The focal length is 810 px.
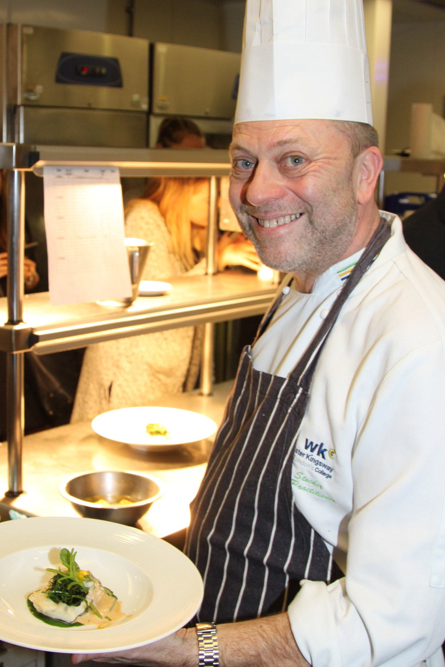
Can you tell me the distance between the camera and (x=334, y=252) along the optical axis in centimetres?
114

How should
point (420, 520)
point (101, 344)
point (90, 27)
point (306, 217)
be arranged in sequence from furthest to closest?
point (90, 27) > point (101, 344) > point (306, 217) > point (420, 520)

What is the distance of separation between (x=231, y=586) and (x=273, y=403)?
273 mm

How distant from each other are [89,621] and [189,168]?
109cm

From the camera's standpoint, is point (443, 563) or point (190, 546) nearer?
point (443, 563)

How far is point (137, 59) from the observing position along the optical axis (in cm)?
321

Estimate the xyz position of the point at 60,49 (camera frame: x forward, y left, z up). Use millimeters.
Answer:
(2852, 579, 1018)

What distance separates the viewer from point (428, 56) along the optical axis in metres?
4.66

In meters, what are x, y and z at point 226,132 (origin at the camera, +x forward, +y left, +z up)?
(3.68, -0.02, 0.93)

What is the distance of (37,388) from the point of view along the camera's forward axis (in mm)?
3201

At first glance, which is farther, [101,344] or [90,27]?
[90,27]

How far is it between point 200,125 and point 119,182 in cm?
203

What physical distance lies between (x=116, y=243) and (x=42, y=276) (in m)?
1.67

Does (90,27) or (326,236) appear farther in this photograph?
(90,27)

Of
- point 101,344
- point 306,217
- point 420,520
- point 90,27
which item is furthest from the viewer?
point 90,27

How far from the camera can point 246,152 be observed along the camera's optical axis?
1.13m

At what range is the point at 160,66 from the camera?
3.29m

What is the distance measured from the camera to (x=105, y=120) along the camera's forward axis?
3.16 metres

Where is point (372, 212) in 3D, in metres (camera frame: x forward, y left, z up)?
(1.18, -0.22, 0.18)

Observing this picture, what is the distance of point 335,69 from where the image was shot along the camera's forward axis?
1.14 m

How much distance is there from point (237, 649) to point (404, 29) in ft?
14.4

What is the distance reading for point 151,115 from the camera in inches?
131

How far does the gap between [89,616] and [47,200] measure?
2.57 ft
